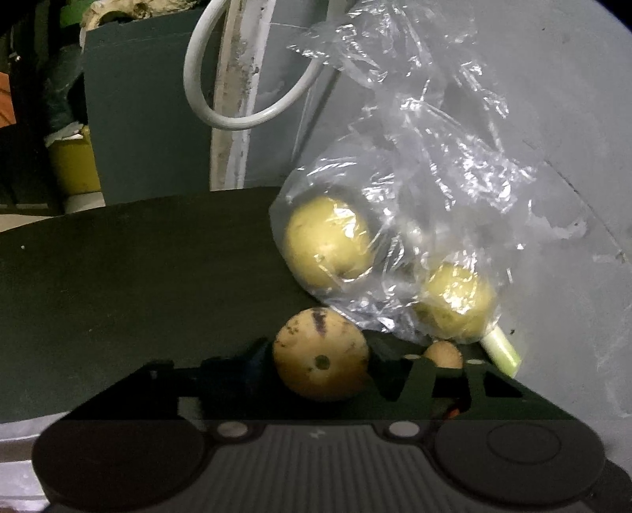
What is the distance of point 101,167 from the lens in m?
0.696

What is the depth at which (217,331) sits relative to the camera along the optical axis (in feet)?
0.557

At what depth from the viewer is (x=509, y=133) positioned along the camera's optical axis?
164mm

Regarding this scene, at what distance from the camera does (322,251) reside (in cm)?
17.2

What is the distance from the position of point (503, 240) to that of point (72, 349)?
28.2cm

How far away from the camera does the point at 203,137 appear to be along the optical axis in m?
0.789

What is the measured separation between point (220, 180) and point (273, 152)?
12.2 cm

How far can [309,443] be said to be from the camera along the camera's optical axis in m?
0.053

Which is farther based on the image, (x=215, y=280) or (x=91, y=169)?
(x=91, y=169)

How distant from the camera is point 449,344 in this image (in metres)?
0.180

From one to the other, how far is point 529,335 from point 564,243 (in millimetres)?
78

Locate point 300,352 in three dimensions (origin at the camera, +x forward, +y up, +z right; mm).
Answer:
(137, -38, -9)

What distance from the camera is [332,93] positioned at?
14.89 inches

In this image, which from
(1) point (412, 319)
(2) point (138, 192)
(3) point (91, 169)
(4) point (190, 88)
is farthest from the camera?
(3) point (91, 169)

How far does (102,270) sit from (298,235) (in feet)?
0.473

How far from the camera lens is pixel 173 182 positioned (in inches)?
33.64

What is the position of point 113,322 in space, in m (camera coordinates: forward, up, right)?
(0.150, -0.032, -0.129)

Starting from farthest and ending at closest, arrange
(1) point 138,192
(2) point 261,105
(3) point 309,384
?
(1) point 138,192, (2) point 261,105, (3) point 309,384

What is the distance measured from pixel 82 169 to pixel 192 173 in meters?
0.726

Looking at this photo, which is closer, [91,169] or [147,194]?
[147,194]

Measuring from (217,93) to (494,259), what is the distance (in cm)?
48.5

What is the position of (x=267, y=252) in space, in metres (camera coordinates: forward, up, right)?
(0.218, 0.015, -0.039)

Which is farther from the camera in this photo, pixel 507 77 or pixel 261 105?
pixel 261 105
